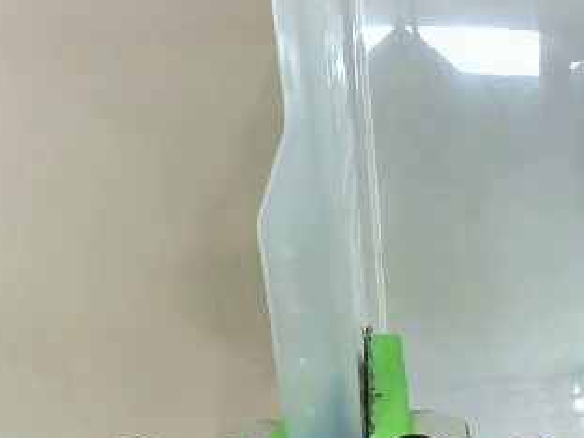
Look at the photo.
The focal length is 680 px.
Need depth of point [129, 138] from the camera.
0.191 m from the camera.
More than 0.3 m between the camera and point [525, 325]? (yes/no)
no
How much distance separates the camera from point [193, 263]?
Roughly 0.203 m.
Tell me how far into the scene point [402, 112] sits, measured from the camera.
Close to 0.179 m.
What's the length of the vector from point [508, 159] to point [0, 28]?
Looks like 0.152 m.
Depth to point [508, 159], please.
It's about 0.182 m away.
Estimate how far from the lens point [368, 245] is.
Looks like 0.190 m.
